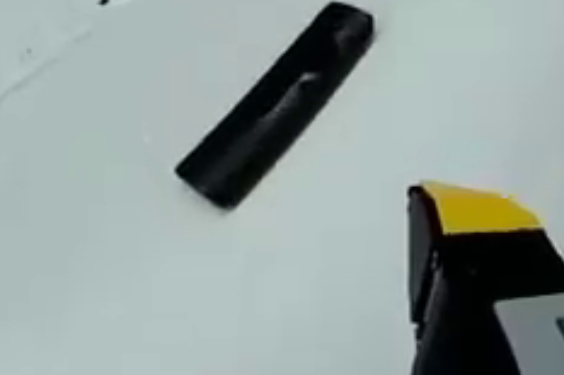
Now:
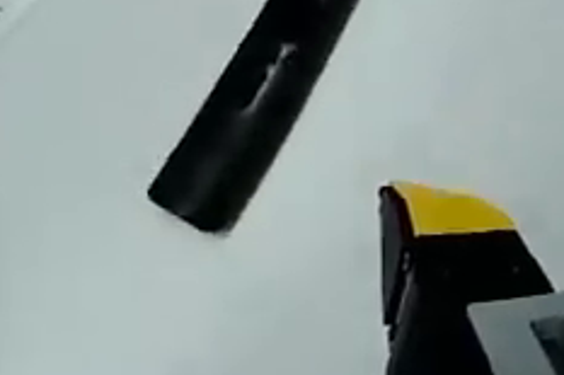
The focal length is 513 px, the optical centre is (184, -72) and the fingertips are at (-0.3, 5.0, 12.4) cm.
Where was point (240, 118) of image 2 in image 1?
[260, 122]
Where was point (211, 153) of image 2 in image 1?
[233, 145]
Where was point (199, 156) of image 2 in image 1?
[223, 146]
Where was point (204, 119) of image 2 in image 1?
[232, 119]
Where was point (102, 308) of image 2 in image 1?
[119, 264]
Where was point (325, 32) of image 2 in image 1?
[336, 70]
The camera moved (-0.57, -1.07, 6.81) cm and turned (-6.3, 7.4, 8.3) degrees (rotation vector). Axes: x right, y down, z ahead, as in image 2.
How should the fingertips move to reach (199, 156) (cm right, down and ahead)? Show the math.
Match in image 1: (223, 146)
Lens distortion: large, but it has little effect on this depth
With the camera's turn undone = (223, 146) rotated by (6.3, -7.4, -8.3) degrees = (182, 79)
Disparity in y = 79 - 156 = -77 px
Pixels from centre = 79 - (-72) = 151 px
Depth = (focal length × move down - pixels from centre × move ahead) / disparity = (513 × (-1.07) - 151 × 6.81) / (-77) = (-548.91 - 1028.31) / (-77) = -1577.22 / (-77) = 20.5 cm
Right of the camera ≈ 0.7 cm
Down from the camera ≈ 9.8 cm
From the fingertips = (right, down, depth) - fingertips = (0.7, 9.8, 20.5) - (-0.3, 5.0, 12.4) = (1.0, 4.8, 8.1) cm
Between the fingers? no
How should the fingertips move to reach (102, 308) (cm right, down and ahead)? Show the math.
Match in image 1: (119, 264)
Lens distortion: too large to triangulate
Depth ≈ 18.5 cm
Right of the camera ≈ -3.7 cm
Down from the camera ≈ 17.4 cm
From the fingertips = (right, down, depth) - fingertips = (-3.7, 17.4, 18.5) - (-0.3, 5.0, 12.4) = (-3.4, 12.4, 6.1) cm
Between the fingers? no
